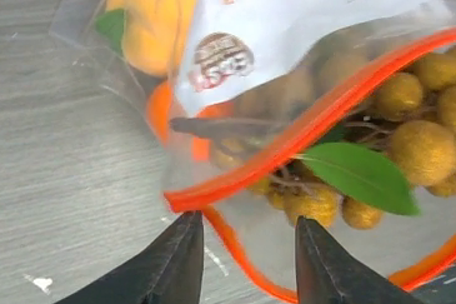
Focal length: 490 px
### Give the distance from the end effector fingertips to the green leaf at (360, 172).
~59 mm

